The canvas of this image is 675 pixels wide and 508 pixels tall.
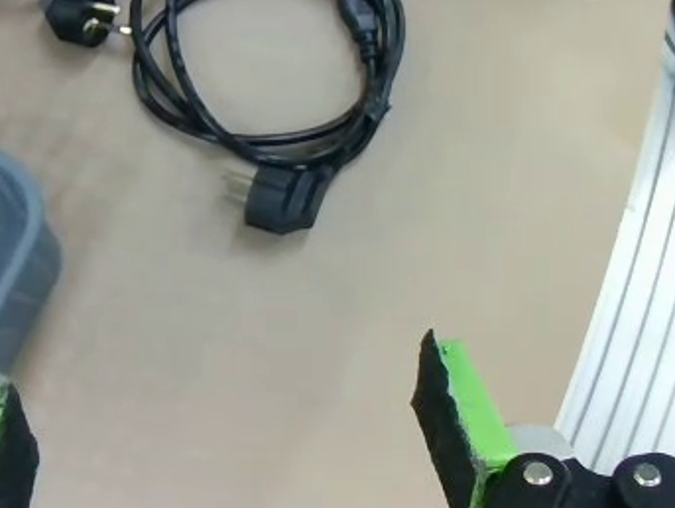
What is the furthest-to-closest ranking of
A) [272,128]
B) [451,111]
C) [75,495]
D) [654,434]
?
[654,434]
[451,111]
[272,128]
[75,495]

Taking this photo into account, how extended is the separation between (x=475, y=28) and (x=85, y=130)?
0.817 feet

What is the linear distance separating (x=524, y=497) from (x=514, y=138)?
0.36 metres

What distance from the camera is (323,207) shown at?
40.0 centimetres

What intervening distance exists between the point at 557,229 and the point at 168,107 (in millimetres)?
246

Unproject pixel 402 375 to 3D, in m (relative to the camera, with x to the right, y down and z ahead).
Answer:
(0.037, 0.068, 0.401)

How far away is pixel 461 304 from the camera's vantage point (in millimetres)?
413

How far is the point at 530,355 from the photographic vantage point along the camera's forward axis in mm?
420

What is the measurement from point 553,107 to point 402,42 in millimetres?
112

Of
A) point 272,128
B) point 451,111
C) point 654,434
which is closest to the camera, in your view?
point 272,128

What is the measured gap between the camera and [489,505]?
9.6 centimetres

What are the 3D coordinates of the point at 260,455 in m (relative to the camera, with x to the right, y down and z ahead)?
(-0.040, 0.110, 0.378)

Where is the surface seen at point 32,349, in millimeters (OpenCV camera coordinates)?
(-162, 53, 356)

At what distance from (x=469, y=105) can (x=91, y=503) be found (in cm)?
31.8

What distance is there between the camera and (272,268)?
390mm

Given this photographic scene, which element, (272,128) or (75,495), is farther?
(272,128)

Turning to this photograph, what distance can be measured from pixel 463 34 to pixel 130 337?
272 mm

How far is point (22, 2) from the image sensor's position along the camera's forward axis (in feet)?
1.23

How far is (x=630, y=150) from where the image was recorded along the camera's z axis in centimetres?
45.3

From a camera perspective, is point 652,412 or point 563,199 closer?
point 563,199

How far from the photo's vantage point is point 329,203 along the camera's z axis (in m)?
0.40

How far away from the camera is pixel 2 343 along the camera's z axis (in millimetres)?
292

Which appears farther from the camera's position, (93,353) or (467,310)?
(467,310)
